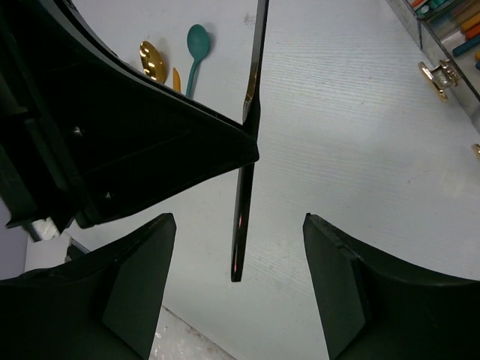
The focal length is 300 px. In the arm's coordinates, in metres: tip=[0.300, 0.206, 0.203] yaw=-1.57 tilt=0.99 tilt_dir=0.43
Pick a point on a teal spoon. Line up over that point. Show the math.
Teal spoon: pixel (197, 37)
Spot straight below the gripper: (341, 198)
Gap right in the image ≈ -0.182 m
Gap up in the image ≈ 0.214 m
Image right, in the arm's axes = (cos(yaw), sin(yaw)) = (cos(-1.57), sin(-1.57)) = (0.001, -1.000)
Image up, in the arm's axes = (-sin(yaw), cos(yaw)) = (1.000, 0.001)
Move = gap right * image right + gap up * image up = -0.182 * (0.001, -1.000) + 0.214 * (1.000, 0.001) = (0.214, 0.182) m
Goal = tip + move = (0.300, 0.206) + (0.214, 0.182) = (0.514, 0.388) m
Length of the move = sqrt(0.214^2 + 0.182^2) = 0.281 m
Lined up already (within 0.02 m)? 0.281 >= 0.02, so no
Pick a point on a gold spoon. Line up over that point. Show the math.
Gold spoon: pixel (152, 61)
Spot straight below the gripper: (341, 198)
Gap right in the image ≈ -0.264 m
Gap up in the image ≈ 0.198 m
Image right, in the arm's axes = (cos(yaw), sin(yaw)) = (cos(-1.57), sin(-1.57)) = (0.001, -1.000)
Image up, in the arm's axes = (-sin(yaw), cos(yaw)) = (1.000, 0.001)
Move = gap right * image right + gap up * image up = -0.264 * (0.001, -1.000) + 0.198 * (1.000, 0.001) = (0.198, 0.264) m
Goal = tip + move = (0.300, 0.206) + (0.198, 0.264) = (0.498, 0.470) m
Length of the move = sqrt(0.198^2 + 0.264^2) = 0.330 m
Lined up already (within 0.02 m)? 0.330 >= 0.02, so no
